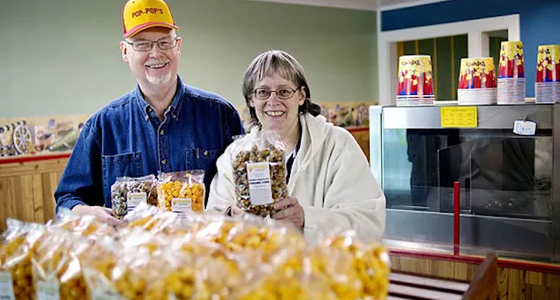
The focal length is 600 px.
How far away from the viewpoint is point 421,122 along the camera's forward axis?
9.57 feet

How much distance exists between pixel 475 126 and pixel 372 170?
570 mm

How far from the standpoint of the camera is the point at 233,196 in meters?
2.12

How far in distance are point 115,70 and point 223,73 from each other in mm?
1043

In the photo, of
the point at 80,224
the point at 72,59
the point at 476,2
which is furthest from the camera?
the point at 476,2

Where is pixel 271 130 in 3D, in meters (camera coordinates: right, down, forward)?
(-0.03, -0.07, 2.09)

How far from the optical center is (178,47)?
91.6 inches

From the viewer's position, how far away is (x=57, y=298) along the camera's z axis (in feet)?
3.70

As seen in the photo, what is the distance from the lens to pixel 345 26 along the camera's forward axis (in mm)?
6370

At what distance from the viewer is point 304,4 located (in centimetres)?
600

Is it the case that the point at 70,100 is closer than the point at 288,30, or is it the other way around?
the point at 70,100

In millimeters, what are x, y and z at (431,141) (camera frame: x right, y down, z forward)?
(734, -43, 2932)

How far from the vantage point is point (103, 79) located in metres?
4.61

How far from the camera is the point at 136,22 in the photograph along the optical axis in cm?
215

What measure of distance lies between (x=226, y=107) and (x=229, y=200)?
465mm

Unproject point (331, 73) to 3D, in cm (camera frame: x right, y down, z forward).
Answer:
(53, -79, 621)

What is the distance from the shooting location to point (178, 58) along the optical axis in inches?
91.5

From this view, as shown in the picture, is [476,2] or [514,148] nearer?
[514,148]

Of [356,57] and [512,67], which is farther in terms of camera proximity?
[356,57]

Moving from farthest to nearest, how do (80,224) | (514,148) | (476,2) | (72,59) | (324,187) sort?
(476,2)
(72,59)
(514,148)
(324,187)
(80,224)

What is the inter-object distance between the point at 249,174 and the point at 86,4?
324 cm

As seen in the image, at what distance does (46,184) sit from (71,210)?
2390mm

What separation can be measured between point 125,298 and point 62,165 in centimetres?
361
